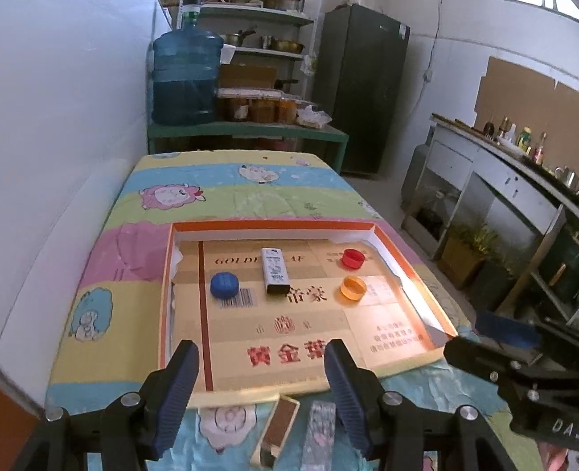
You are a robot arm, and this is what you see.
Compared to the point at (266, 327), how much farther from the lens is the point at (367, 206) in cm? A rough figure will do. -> around 30 centimetres
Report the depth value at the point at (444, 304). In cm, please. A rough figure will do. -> around 33 centimetres
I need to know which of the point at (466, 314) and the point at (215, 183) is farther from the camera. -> the point at (466, 314)
